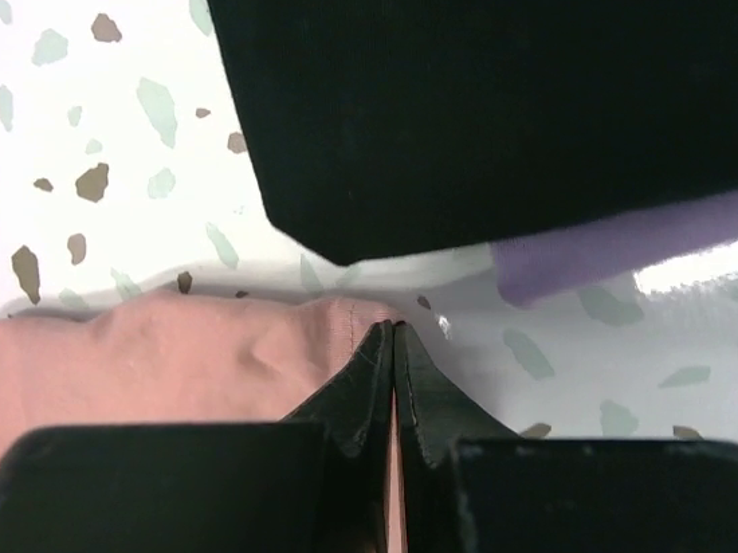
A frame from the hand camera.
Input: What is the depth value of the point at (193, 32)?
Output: 16 cm, roughly.
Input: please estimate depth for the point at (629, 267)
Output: Maybe 11 cm.
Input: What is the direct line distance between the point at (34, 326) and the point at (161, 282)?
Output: approx 7 cm
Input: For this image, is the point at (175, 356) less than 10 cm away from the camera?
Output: No
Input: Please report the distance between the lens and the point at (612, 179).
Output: The point at (612, 179) sits about 9 cm away.
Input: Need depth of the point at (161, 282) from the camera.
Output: Roughly 20 cm.
